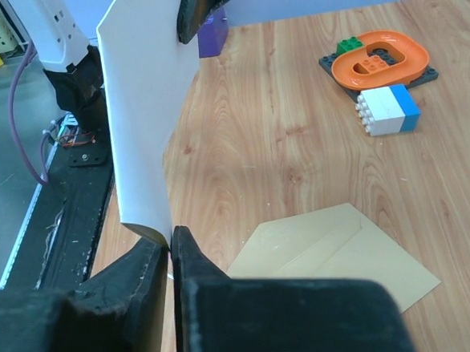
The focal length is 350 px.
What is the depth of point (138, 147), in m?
0.11
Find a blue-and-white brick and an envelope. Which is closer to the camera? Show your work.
Blue-and-white brick: pixel (386, 108), depth: about 47.4 cm
Envelope: pixel (323, 244), depth: about 41.4 cm
Comparison: 41.4 < 47.4
Answer: envelope
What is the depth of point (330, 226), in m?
0.42
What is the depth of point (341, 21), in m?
0.66
